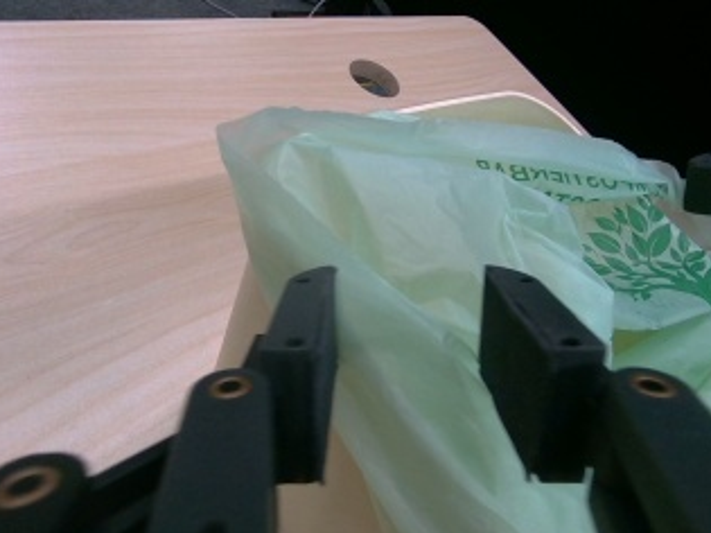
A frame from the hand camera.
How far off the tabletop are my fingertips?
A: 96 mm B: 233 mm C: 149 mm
C
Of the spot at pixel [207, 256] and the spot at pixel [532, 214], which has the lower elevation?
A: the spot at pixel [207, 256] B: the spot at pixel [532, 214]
A
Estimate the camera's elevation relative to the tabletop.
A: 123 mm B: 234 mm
B
